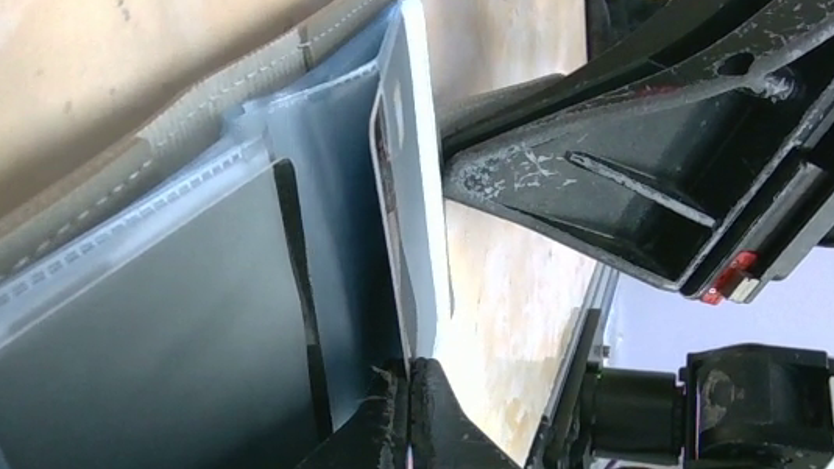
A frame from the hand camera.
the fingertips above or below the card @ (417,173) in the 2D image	below
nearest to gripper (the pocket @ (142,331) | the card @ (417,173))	the card
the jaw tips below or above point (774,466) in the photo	above
